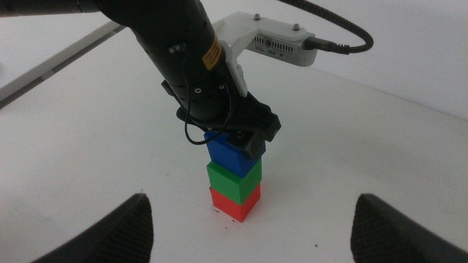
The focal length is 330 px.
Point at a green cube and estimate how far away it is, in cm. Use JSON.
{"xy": [236, 187], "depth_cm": 39.5}
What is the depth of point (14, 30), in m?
0.820
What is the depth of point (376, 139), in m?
0.551
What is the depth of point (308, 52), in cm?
30.5
